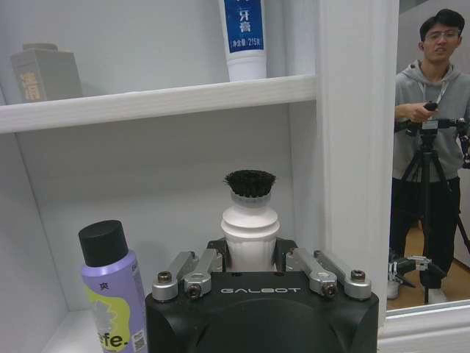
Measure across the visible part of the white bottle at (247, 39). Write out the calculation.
Physical size ≈ 3.2 cm
Endpoints: (224, 40), (264, 39)
Size in the image = √((264 - 224)² + (40 - 39)²) = 40 px
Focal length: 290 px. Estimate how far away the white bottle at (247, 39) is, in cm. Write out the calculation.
Distance from the camera = focal length · physical size / size in the image = 290 · 3.2 / 40 = 23.2 cm
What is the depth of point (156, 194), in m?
0.304
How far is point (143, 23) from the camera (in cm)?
24.8
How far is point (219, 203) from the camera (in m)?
0.311
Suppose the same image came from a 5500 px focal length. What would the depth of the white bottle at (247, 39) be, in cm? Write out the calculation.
Distance from the camera = focal length · physical size / size in the image = 5500 · 3.2 / 40 = 440.0 cm
